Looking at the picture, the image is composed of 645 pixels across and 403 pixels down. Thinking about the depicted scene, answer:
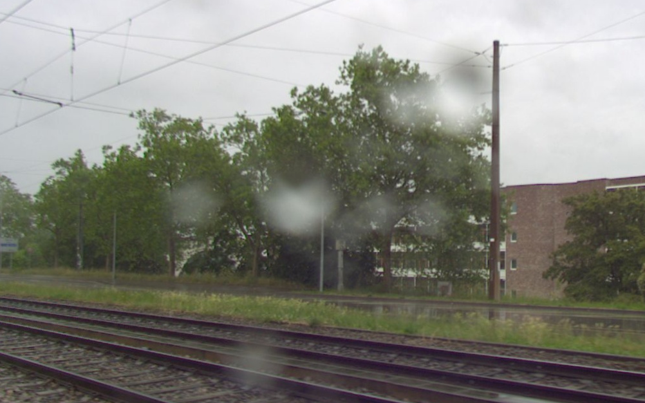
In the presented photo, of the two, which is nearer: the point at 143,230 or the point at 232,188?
the point at 232,188

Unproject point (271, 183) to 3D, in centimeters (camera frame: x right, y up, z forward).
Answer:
(-315, 111, 4256)

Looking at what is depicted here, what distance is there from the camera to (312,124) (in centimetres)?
3818

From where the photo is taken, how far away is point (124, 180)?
5635cm

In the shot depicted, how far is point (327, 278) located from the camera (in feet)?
139

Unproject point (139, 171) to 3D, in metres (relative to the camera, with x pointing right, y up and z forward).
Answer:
(-14.05, 2.21, 52.80)

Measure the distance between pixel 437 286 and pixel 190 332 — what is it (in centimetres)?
3203

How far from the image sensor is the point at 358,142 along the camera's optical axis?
37.0m

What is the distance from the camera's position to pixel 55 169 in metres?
64.0

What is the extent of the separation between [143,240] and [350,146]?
3018 cm

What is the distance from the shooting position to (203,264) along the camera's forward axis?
178 ft

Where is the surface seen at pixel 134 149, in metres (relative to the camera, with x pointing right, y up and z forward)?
(-15.92, 4.27, 58.37)

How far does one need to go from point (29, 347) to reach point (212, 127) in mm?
36353

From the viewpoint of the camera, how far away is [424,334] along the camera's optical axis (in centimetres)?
1150

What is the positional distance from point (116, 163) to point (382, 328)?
5603 centimetres

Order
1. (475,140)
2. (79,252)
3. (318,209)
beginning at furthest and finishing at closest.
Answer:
(79,252)
(318,209)
(475,140)

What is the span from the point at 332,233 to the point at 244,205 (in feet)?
20.3

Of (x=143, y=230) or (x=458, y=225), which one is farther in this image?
(x=143, y=230)

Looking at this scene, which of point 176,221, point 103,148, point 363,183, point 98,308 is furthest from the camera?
point 103,148

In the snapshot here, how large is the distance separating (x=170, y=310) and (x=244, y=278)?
33067mm

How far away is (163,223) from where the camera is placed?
51388 millimetres

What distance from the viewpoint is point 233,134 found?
46.7 metres

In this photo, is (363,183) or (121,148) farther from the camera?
(121,148)
